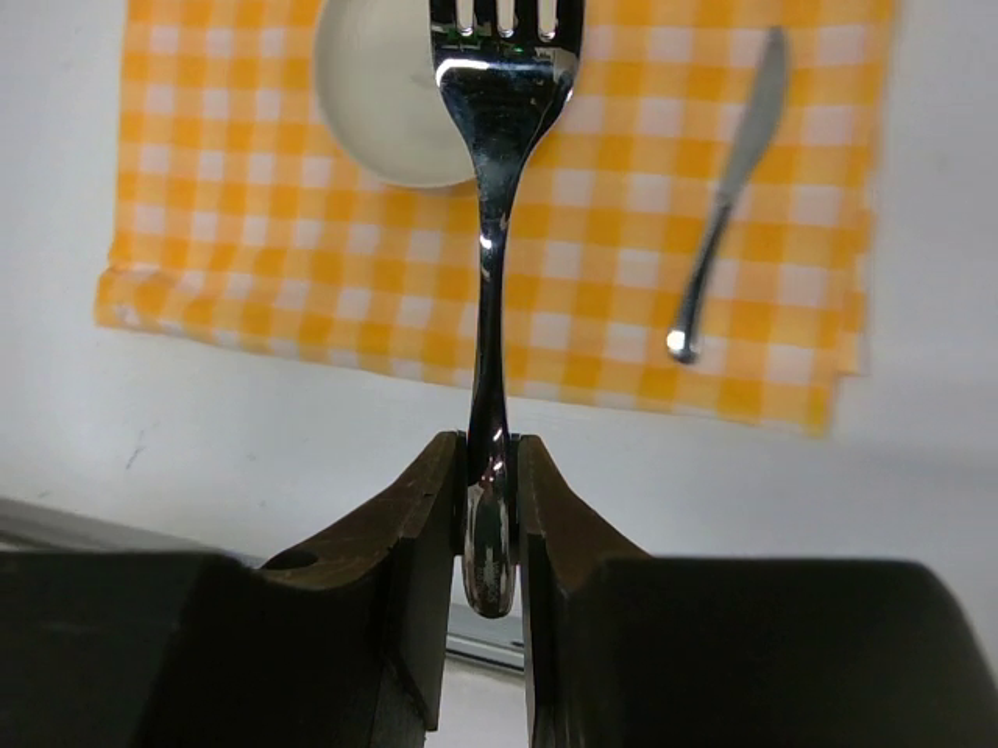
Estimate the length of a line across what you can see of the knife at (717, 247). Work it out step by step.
True size ≈ 21.5 cm
Endpoints: (679, 362), (787, 38)
Apparent size = √((787 − 679)² + (362 − 38)²) = 342 px
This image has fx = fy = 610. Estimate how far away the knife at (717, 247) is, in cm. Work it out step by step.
Depth = focal length × true size / apparent size = 610 × 21.5 / 342 = 38.3 cm
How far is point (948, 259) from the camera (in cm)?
36.4
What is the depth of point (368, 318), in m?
0.46
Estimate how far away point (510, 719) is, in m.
0.44
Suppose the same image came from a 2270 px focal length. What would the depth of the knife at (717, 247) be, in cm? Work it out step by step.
Depth = focal length × true size / apparent size = 2270 × 21.5 / 342 = 142.7 cm
